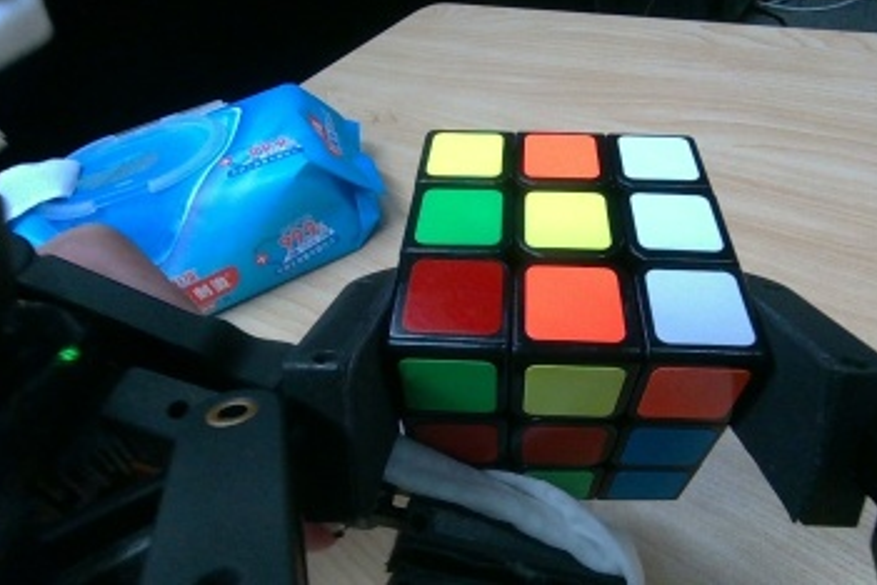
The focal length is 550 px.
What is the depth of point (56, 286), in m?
0.090
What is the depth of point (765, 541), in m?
0.166
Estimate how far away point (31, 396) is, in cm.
7.8
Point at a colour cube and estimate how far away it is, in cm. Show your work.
Pixel: (578, 343)
Opposite edges: (393, 311), (756, 319)
Size in pixels = sqrt((756 - 393)^2 + (319 - 311)^2) = 363 px
True size: about 4.8 cm
Distance from the camera = focal length * true size / size in pixels = 550 * 4.8 / 363 = 7.3 cm
